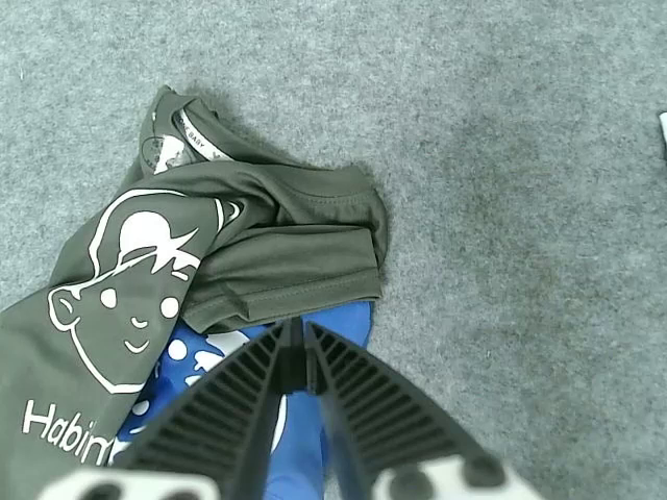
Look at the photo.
Looking through the camera, the surface at (x=310, y=151) is about 31.0 cm away.
From the look of it, the surface at (x=156, y=99) is 28.6 cm from the camera.
Of the surface at (x=192, y=325) and the surface at (x=311, y=59), the one in front from the camera's view is the surface at (x=192, y=325).
Along the camera's viewing axis, the surface at (x=624, y=184) is 28.6 cm out.
From the camera's viewpoint, the closer of the surface at (x=424, y=421) and the surface at (x=41, y=176) is the surface at (x=424, y=421).
Going straight from the surface at (x=424, y=421) to the surface at (x=310, y=151) covers 24.4 cm.
